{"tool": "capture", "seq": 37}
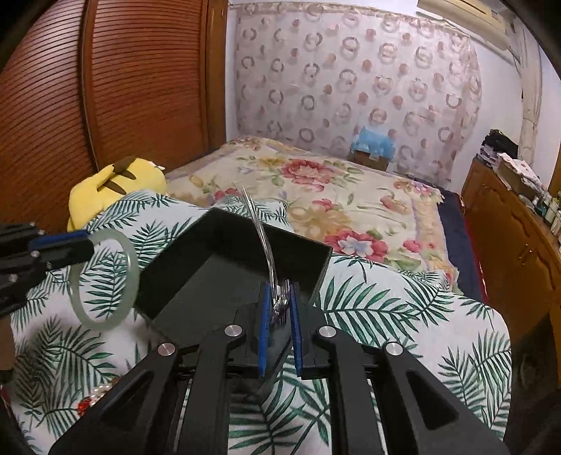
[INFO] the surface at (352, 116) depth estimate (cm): 158.7
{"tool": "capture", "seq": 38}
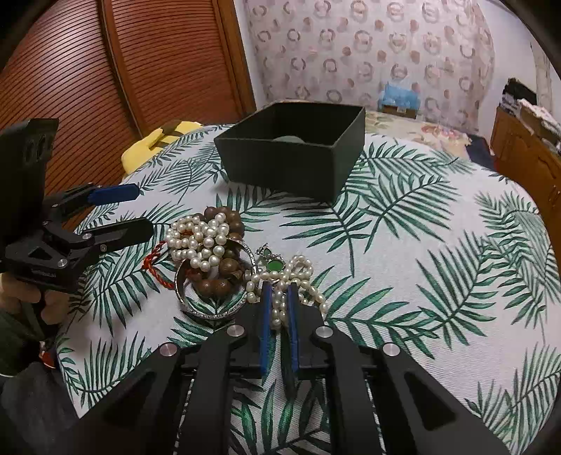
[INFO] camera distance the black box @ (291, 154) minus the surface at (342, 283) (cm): 3.2
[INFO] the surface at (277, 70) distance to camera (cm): 169.4
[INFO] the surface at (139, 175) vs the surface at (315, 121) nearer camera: surface at (315, 121)
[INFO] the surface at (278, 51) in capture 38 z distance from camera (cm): 151.5
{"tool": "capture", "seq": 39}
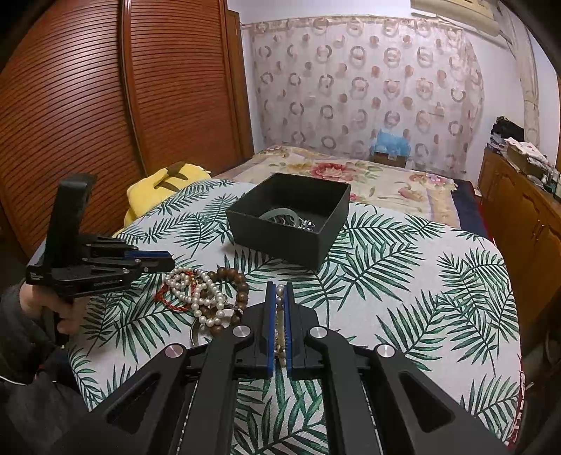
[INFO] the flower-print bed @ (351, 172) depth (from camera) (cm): 116.3
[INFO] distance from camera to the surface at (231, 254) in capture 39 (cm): 28.4
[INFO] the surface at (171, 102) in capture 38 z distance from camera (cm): 79.1
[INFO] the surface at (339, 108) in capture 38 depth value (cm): 22.3
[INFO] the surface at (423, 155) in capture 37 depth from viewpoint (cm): 148.6
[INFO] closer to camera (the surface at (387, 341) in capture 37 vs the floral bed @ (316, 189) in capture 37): surface at (387, 341) in capture 37
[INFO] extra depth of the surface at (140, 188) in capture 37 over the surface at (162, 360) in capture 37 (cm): 50.3
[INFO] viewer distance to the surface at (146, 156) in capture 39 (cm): 80.3
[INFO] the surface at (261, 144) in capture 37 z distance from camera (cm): 124.8
